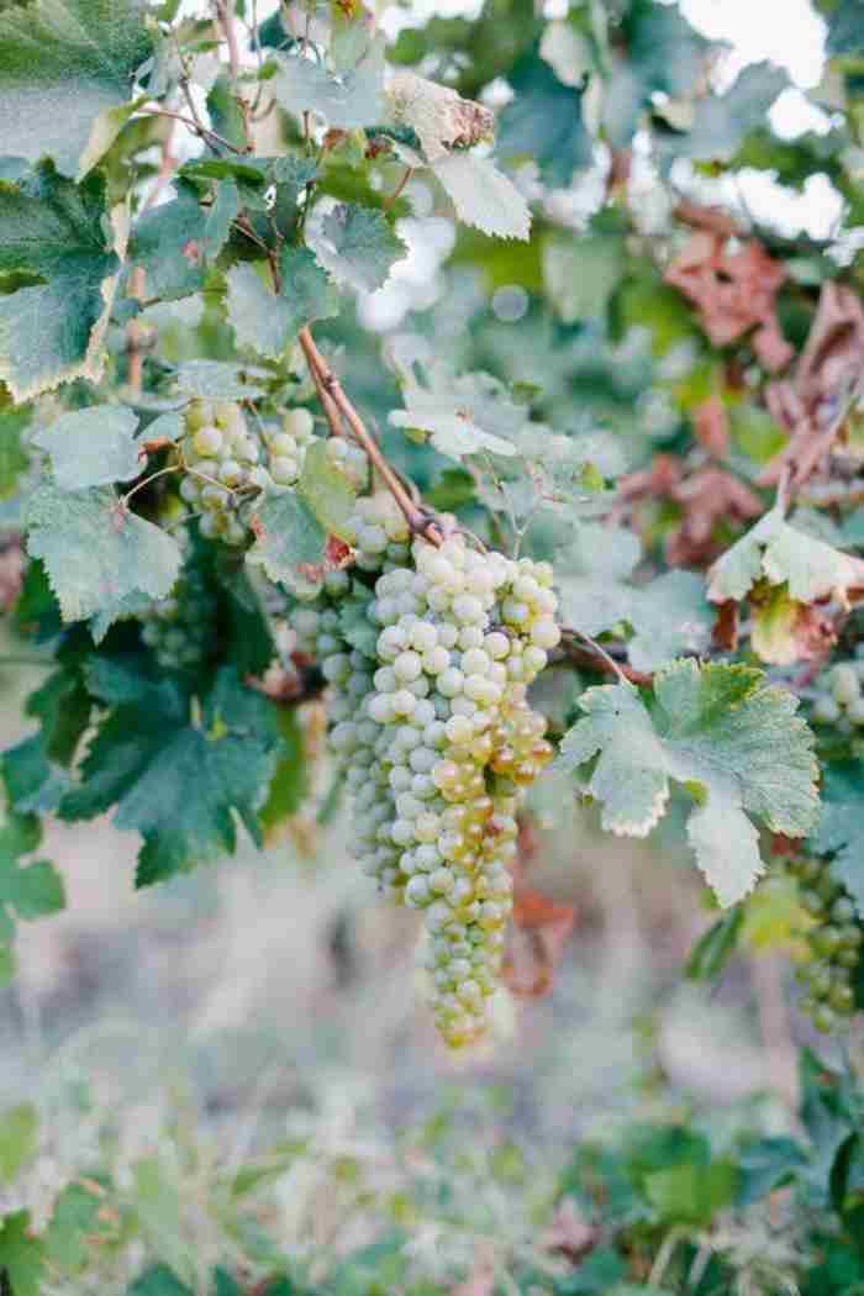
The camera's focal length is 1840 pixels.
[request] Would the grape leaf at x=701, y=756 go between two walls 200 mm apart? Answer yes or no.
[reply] Yes.
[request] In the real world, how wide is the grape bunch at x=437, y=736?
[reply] 87 mm.
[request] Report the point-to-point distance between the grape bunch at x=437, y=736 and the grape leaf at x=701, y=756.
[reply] 109 mm.
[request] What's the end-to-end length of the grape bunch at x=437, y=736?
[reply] 226 mm.
